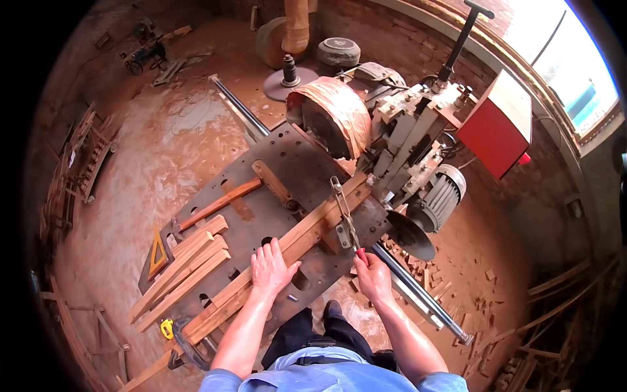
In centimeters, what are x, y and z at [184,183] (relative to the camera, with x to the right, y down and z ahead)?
(-124.6, -15.0, 138.7)

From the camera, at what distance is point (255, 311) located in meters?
0.38

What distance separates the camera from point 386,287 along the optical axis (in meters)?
0.38

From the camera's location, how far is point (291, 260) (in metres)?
0.50

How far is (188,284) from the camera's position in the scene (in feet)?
1.51

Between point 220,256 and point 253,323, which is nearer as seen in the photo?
point 253,323

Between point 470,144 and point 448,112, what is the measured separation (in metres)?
0.11

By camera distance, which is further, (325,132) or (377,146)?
(377,146)

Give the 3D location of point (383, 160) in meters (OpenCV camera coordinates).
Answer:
(0.193, -0.142, 0.694)

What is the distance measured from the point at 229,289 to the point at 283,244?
205 mm

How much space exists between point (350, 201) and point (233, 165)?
411 mm

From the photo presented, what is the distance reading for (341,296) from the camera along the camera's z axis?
1224 millimetres

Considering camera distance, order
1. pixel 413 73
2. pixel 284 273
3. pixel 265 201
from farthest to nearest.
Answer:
pixel 413 73
pixel 265 201
pixel 284 273

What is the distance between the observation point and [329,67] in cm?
79.6

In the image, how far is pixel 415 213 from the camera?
2.131ft

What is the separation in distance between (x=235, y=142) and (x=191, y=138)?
53.4cm

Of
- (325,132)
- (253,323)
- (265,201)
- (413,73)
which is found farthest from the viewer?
(413,73)

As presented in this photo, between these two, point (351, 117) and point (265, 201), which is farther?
point (265, 201)

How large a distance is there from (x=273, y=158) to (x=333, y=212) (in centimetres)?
27.7

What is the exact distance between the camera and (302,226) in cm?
52.5

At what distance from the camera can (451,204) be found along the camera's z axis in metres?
0.62

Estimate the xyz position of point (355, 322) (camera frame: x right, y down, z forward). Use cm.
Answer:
(17.1, 80.0, 114.1)

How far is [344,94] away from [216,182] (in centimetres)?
48.7
